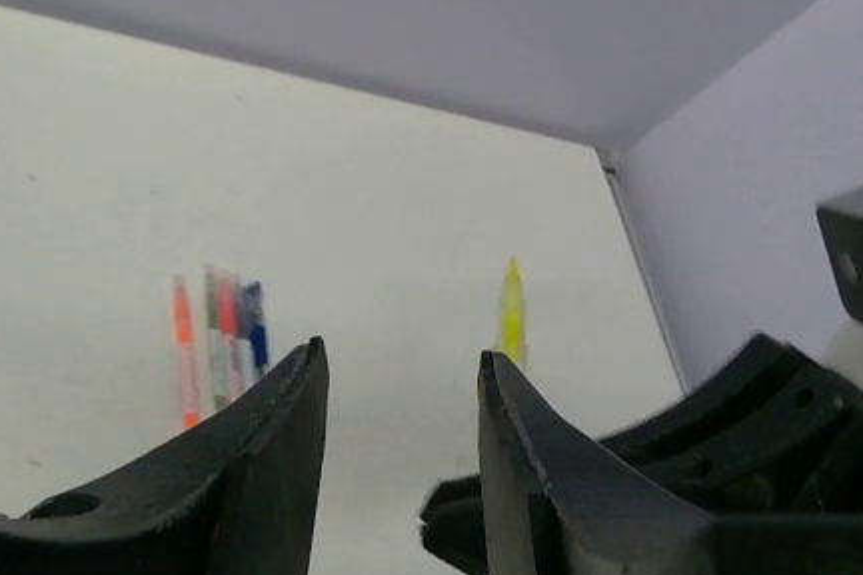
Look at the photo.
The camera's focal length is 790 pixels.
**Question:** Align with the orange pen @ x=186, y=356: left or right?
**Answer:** left

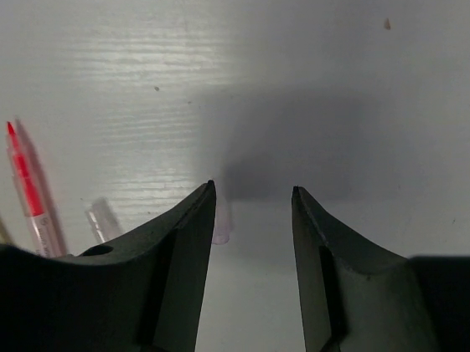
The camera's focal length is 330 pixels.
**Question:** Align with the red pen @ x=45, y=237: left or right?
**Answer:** left

